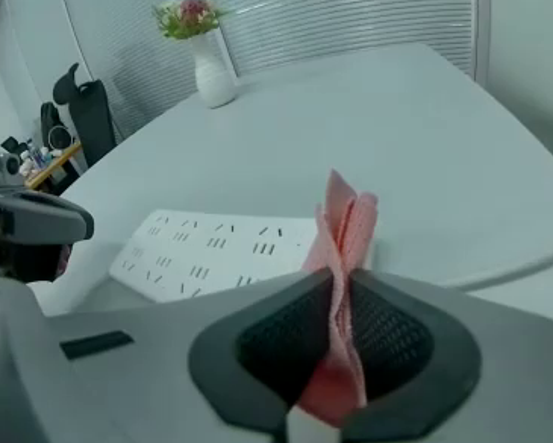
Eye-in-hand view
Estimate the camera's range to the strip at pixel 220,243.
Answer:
About 18.7 cm.
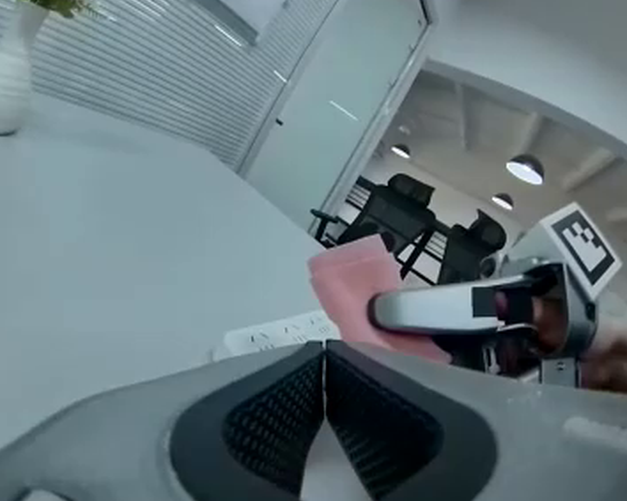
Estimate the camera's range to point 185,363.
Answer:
About 20.0 cm.
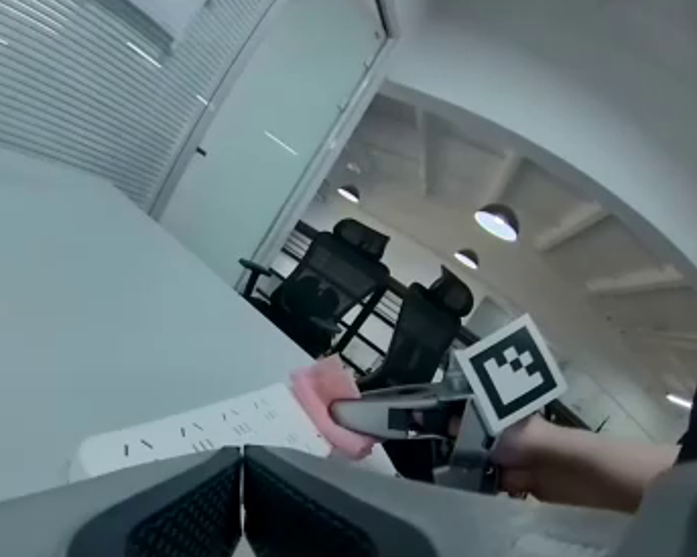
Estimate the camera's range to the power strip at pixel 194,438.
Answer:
About 15.8 cm.
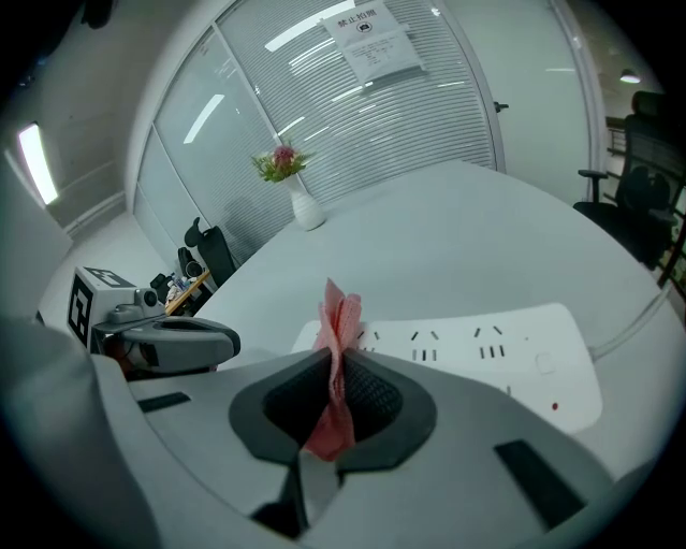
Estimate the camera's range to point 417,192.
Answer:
About 43.0 cm.
